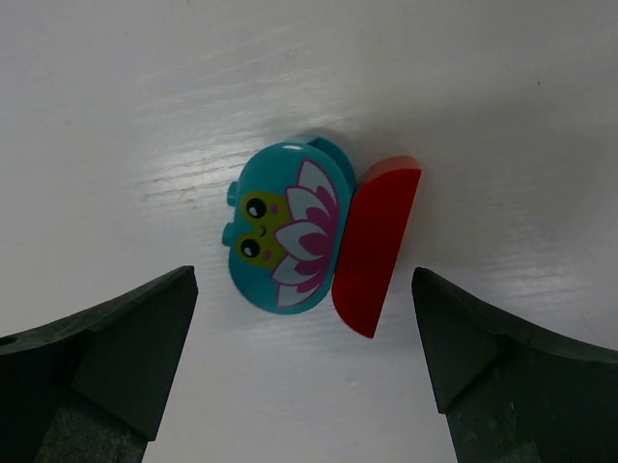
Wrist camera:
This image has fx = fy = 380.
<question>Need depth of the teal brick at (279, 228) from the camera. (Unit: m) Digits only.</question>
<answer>0.13</answer>
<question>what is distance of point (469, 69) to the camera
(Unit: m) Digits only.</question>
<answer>0.13</answer>
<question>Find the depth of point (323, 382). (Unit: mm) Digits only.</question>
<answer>184</answer>
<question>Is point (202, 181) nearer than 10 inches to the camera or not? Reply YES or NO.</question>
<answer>YES</answer>
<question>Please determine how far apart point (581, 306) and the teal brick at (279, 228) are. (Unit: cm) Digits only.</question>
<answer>13</answer>
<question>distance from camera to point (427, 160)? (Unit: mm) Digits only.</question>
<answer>145</answer>
